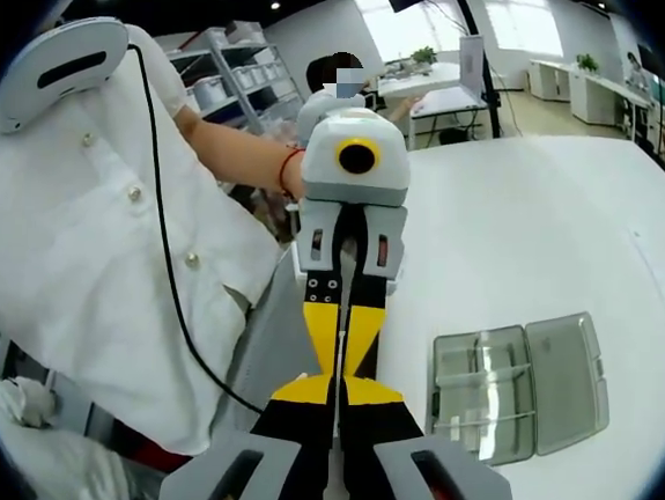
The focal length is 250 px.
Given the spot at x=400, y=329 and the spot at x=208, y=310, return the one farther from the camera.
The spot at x=400, y=329
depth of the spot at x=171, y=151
Around 0.205 m
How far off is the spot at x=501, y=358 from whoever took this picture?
Around 0.231 m
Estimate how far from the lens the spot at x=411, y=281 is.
Around 0.377 m
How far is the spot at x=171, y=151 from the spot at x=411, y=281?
Around 0.378 m
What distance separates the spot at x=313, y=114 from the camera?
Around 0.151 m
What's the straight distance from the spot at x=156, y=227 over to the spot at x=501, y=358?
Around 0.400 m
